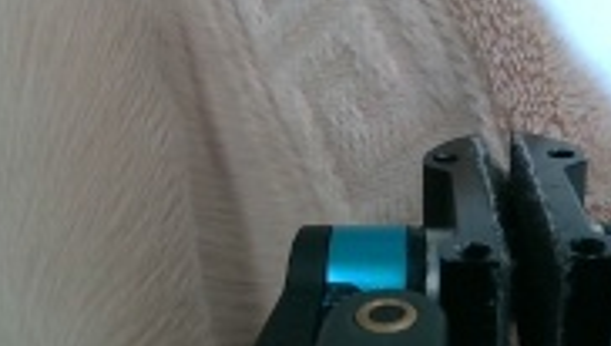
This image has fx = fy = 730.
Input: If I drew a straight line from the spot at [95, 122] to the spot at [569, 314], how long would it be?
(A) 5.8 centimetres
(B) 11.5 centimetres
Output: (B)
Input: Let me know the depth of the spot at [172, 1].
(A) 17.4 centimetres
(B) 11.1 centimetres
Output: (A)
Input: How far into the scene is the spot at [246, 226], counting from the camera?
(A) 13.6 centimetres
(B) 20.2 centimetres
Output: (A)
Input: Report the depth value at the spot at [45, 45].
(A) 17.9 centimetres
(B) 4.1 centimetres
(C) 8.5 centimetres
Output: (A)
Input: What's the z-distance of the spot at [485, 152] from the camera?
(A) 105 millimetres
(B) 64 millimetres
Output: (A)
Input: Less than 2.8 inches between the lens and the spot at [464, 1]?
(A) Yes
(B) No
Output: (B)
